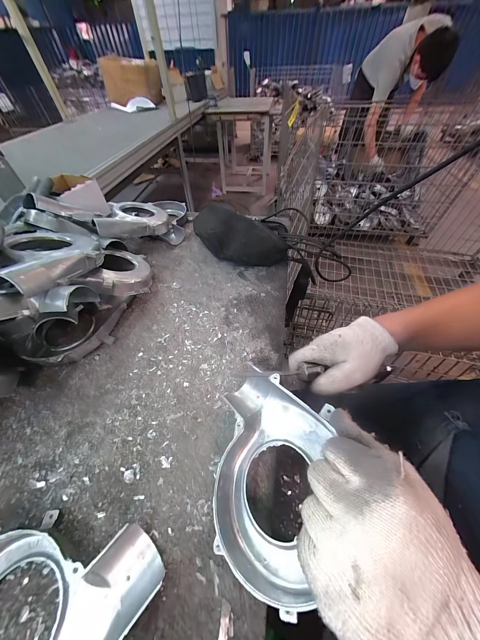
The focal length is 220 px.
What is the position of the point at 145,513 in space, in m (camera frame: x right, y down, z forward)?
(-0.108, 0.221, 0.250)

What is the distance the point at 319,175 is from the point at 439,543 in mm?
1782

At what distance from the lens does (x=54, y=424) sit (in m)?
0.312

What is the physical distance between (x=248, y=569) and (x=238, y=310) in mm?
343

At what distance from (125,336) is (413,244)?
6.259 ft

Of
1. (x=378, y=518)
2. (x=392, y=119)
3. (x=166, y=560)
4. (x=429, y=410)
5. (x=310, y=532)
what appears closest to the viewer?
(x=378, y=518)

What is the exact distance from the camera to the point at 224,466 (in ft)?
0.827

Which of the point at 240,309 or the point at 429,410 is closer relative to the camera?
the point at 429,410

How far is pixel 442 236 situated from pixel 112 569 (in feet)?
6.630

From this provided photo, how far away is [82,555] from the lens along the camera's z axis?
22.9 cm

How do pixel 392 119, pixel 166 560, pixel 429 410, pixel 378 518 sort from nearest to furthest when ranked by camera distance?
pixel 378 518
pixel 166 560
pixel 429 410
pixel 392 119

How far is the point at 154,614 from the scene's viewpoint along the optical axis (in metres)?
0.206

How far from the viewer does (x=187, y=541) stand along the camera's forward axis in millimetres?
236

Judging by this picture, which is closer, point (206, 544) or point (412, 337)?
point (206, 544)

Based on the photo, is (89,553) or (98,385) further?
(98,385)

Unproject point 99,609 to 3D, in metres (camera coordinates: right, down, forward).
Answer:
(-0.130, 0.268, 0.203)

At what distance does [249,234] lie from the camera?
0.496 m

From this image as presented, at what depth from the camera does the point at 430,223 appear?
1.443 m

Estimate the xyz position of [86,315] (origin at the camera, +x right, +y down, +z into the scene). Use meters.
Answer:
(-0.305, -0.009, 0.434)

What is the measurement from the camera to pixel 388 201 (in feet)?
4.721

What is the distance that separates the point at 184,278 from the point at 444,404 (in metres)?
0.502

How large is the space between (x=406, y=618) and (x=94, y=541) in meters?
0.283

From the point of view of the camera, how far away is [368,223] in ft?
4.993
